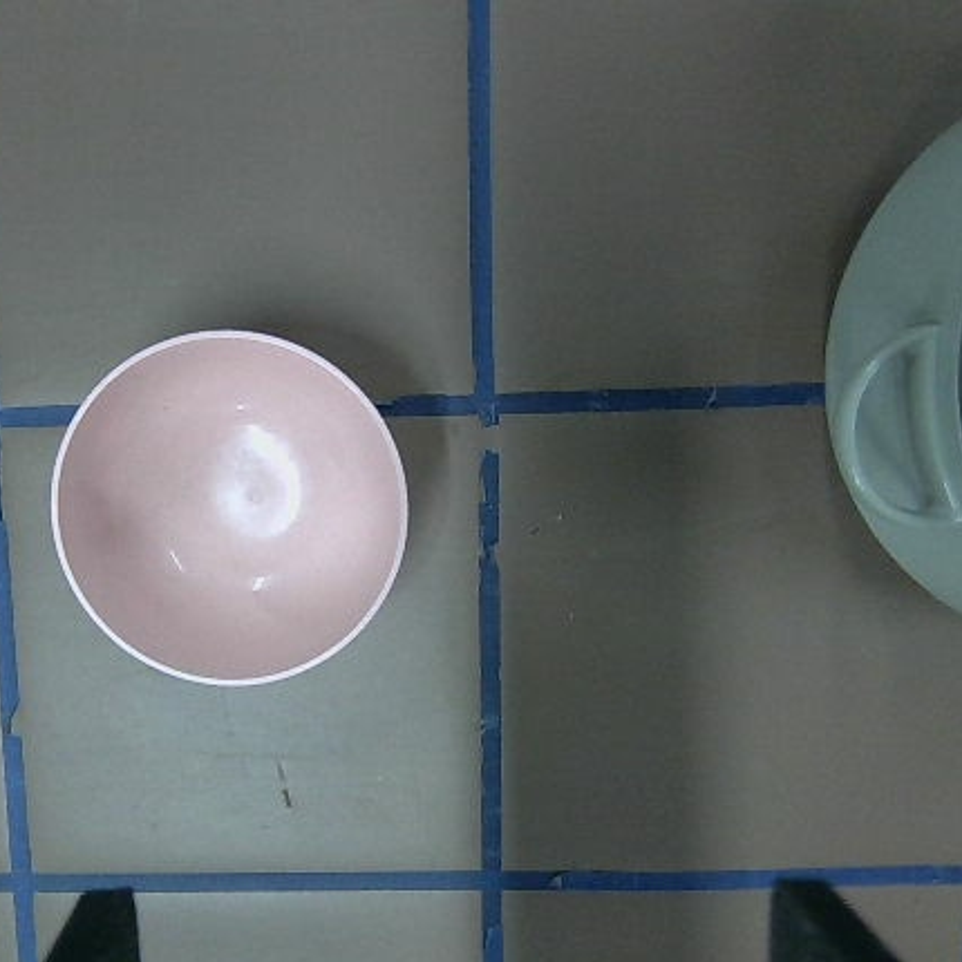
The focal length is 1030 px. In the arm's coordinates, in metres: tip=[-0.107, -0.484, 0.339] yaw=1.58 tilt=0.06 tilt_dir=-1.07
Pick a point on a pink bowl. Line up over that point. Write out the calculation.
Pink bowl: pixel (229, 479)
Spot straight below the gripper: (427, 565)
Gap right in the image ≈ -0.093 m
Gap up in the image ≈ 0.043 m
Image right, in the arm's axes = (cos(yaw), sin(yaw)) = (cos(1.58), sin(1.58)) = (-0.009, 1.000)
Image up, in the arm's axes = (-sin(yaw), cos(yaw)) = (-1.000, -0.009)
Move = gap right · image right + gap up · image up = -0.093 · (-0.009, 1.000) + 0.043 · (-1.000, -0.009) = (-0.042, -0.093) m
Goal = tip + move = (-0.107, -0.484) + (-0.042, -0.093) = (-0.149, -0.577) m
Distance to move = √((-0.042)² + (-0.093)²) = 0.102 m
Lined up before the move (within 0.02 m)? 0.102 ≥ 0.02, so no
